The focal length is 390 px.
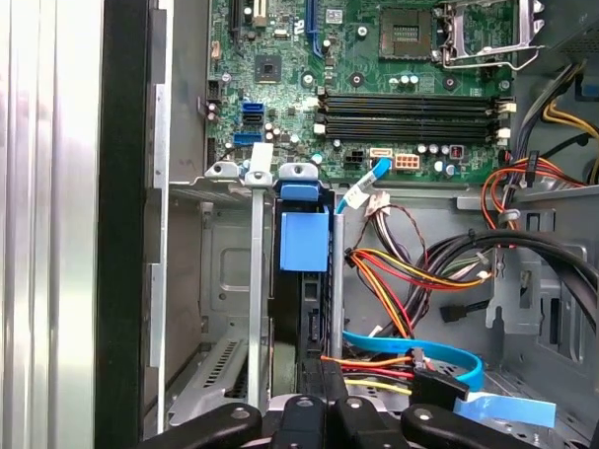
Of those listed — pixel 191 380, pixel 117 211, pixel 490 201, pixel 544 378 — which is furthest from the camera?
pixel 490 201

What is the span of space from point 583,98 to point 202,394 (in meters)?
0.363

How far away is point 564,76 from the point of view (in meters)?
0.295

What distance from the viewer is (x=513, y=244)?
25.4cm

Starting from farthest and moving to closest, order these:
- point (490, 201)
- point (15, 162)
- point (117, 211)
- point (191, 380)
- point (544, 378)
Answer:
point (15, 162) > point (490, 201) > point (544, 378) > point (191, 380) > point (117, 211)

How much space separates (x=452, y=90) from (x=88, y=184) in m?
0.313

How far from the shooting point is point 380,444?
0.086 m

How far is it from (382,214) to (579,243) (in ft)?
0.418

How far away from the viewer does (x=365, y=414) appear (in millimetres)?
102

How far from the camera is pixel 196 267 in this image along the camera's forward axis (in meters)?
0.310

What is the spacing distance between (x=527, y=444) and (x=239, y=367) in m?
0.188

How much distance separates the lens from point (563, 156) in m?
0.320

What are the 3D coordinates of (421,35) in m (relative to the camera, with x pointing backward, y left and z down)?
(-0.310, -0.097, -0.151)

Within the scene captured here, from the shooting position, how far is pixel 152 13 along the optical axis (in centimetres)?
16.1

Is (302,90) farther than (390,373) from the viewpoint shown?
Yes

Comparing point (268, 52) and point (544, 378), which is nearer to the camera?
point (544, 378)

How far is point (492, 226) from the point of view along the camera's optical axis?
0.297m

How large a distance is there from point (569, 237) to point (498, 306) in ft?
0.210

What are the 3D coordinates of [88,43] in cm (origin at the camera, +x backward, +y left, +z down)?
(-33.2, 18.2, -15.6)

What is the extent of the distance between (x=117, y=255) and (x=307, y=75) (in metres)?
0.217

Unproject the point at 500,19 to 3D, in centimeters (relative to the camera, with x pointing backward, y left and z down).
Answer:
(-31.0, -16.0, -16.4)

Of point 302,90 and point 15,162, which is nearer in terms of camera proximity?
point 302,90

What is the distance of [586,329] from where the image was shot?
0.730 ft
